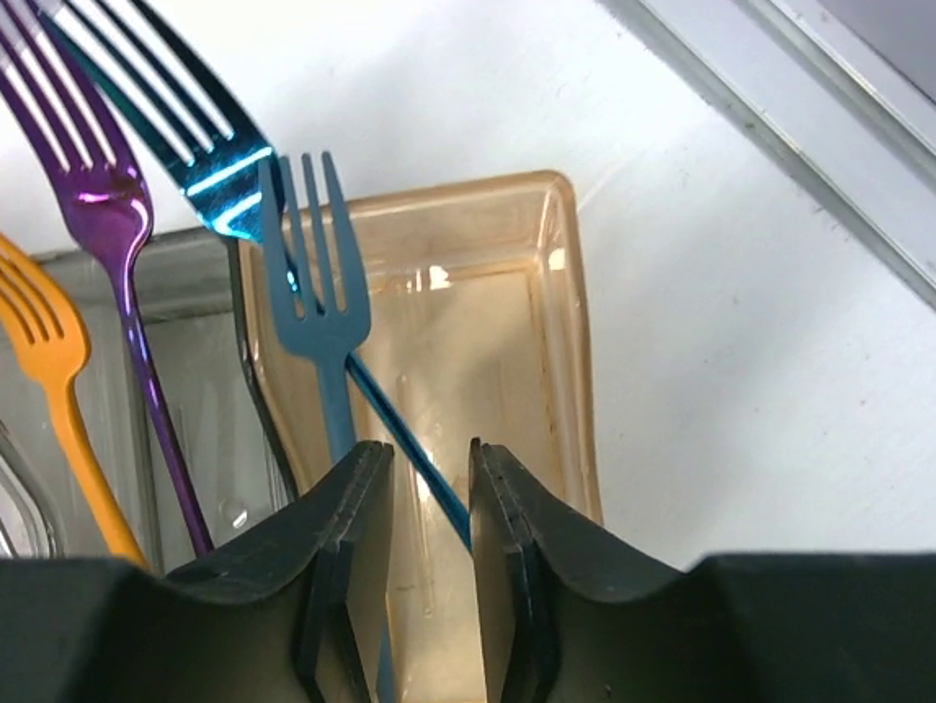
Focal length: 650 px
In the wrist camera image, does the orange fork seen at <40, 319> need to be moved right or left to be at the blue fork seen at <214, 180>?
Right.
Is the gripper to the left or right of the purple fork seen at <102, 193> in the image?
Right.
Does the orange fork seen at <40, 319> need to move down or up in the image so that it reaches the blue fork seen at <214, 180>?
Up.
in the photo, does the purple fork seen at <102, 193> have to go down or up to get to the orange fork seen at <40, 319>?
Down.
